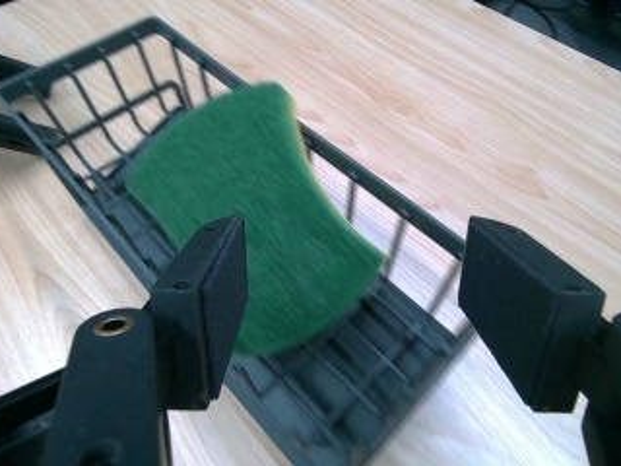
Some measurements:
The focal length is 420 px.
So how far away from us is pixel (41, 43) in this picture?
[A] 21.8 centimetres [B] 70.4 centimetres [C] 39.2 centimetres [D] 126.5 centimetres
C

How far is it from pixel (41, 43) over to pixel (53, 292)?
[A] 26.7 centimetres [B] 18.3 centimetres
A

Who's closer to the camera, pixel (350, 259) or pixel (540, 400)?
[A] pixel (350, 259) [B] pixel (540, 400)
B

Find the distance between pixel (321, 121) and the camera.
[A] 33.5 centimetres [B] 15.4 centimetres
A

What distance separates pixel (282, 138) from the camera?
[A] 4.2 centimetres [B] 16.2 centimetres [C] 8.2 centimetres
B

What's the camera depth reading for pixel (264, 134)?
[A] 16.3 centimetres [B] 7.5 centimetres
A

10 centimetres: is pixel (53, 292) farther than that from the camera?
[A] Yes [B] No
A

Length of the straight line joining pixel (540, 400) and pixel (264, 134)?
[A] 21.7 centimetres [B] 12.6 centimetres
B

